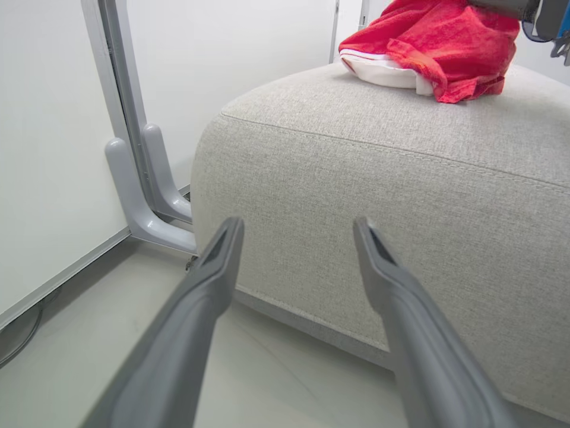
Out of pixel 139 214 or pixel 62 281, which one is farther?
pixel 139 214

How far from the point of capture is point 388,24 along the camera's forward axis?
0.322 metres

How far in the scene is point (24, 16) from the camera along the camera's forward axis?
32.9 cm

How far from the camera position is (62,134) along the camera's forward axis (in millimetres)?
408

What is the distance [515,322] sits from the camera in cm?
22.4

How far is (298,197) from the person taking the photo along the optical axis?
277mm

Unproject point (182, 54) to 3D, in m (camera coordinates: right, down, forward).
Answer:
(-0.198, -0.309, 0.562)

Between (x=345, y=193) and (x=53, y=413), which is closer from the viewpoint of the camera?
(x=345, y=193)

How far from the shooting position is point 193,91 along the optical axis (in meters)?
0.619

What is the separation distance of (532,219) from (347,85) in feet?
0.741

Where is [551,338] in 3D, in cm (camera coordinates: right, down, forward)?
(21.5, 10.2, 21.4)

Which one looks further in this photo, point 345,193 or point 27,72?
point 27,72

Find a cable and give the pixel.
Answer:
(16, 351)

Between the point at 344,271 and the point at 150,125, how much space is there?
17.92 inches

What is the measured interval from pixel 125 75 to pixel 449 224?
51.8 cm

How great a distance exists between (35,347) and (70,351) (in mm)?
55

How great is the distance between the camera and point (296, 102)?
302mm

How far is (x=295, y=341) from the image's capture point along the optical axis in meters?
0.458
